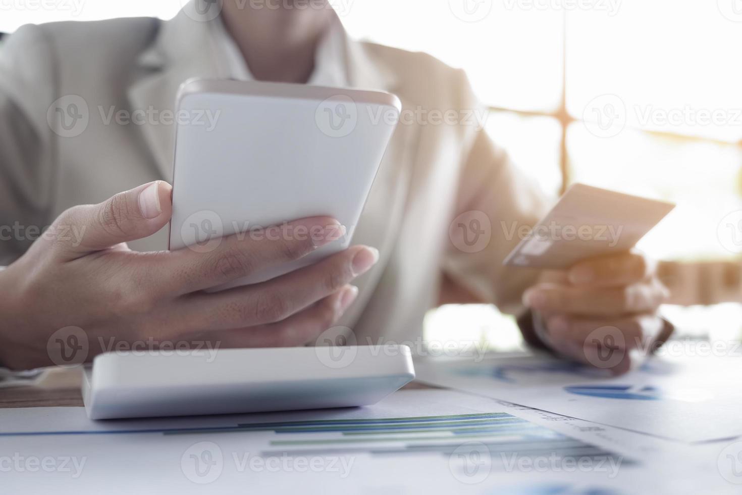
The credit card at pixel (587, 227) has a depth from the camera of 32 centimeters.
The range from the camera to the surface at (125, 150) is 45 centimeters.
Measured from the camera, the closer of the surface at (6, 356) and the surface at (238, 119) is the surface at (238, 119).
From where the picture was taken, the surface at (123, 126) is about 46 centimeters away.
